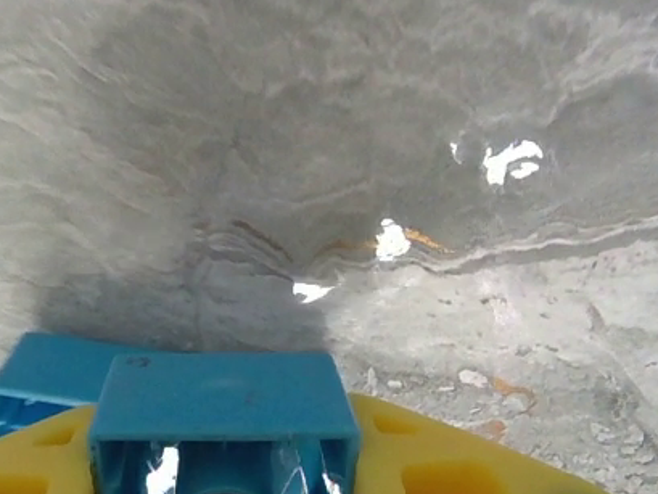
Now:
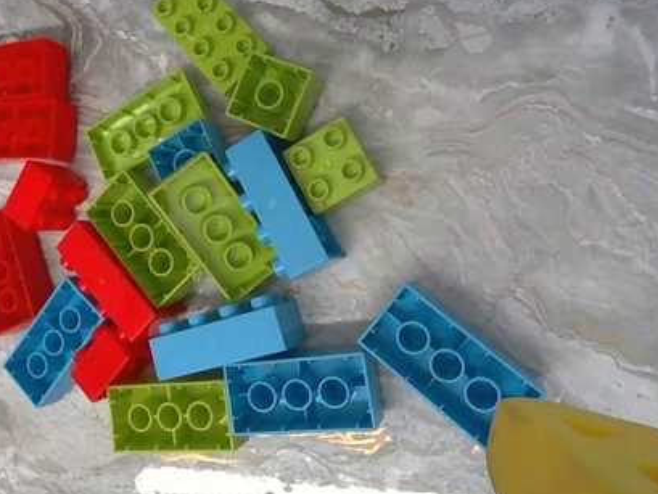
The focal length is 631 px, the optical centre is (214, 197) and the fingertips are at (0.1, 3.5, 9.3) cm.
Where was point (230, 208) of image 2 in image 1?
out of view
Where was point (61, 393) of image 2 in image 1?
out of view
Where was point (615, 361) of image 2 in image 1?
[425, 268]
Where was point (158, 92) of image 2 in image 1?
out of view
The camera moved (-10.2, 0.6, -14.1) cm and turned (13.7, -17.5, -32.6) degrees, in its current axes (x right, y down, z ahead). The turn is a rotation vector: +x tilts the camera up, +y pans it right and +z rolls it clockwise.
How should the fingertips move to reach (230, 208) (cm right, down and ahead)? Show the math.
Same point in image 1: out of view, so can't triangulate
Depth by eye ≈ 28.2 cm
Right of the camera = (x − centre x) × depth / focal length = (230 − 214) × 28.2 / 631 = 0.7 cm
Down from the camera = (y − centre y) × depth / focal length = (208 − 197) × 28.2 / 631 = 0.5 cm
Offset = (right, down, depth) − fingertips = (0.7, 0.5, 28.2) − (0.1, 3.5, 9.3) = (0.6, -3.0, 18.9) cm
Would the fingertips close on that exact spot? no
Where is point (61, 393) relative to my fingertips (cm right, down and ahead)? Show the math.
Same point in image 1: out of view, so can't triangulate
Depth by eye ≈ 32.9 cm
Right of the camera = (x − centre x) × depth / focal length = (61 − 214) × 32.9 / 631 = -8.0 cm
Down from the camera = (y − centre y) × depth / focal length = (393 − 197) × 32.9 / 631 = 10.2 cm
Offset = (right, down, depth) − fingertips = (-8.0, 10.2, 32.9) − (0.1, 3.5, 9.3) = (-8.1, 6.7, 23.6) cm
Would the fingertips close on that exact spot? no
